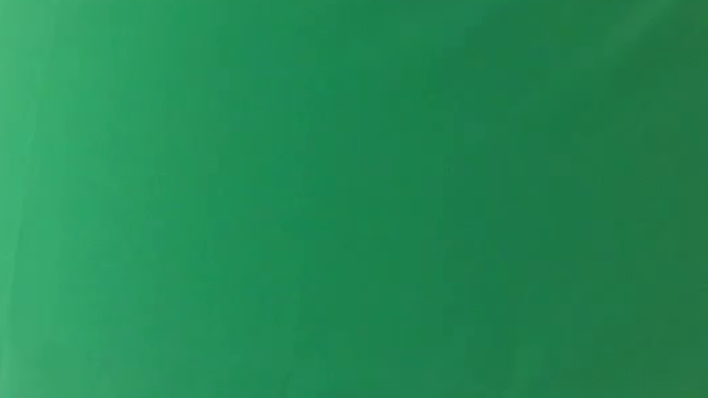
Seen from the camera, the surface at column 174, row 331 lies at a depth of 0.667 m.
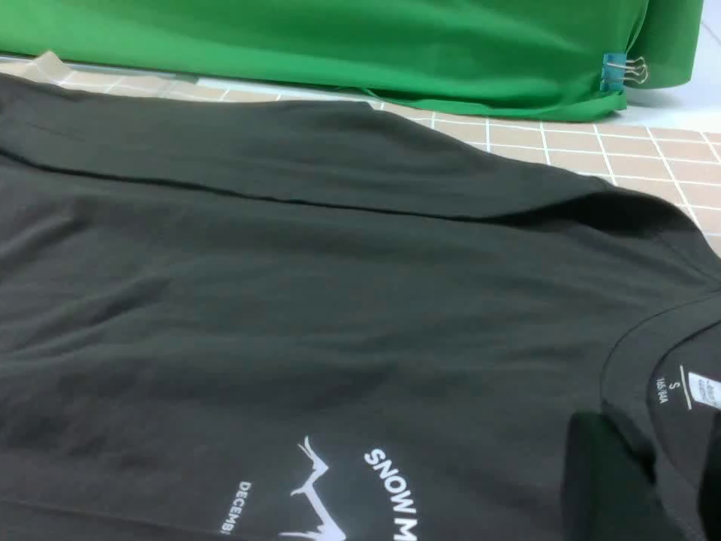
Seen from the camera, the surface at column 478, row 55 lies at a depth of 0.672 m.
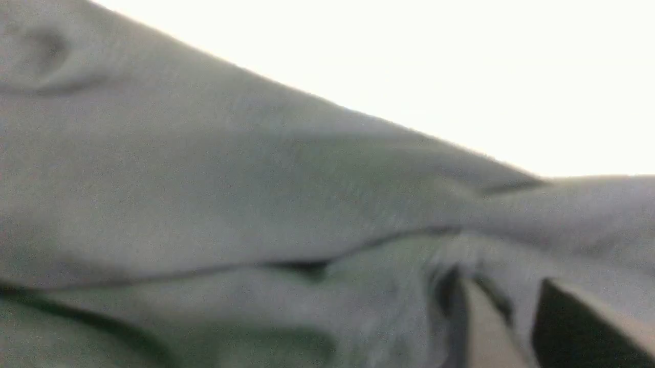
Seen from the camera, the surface at column 510, row 54 lies at a depth of 0.175 m.
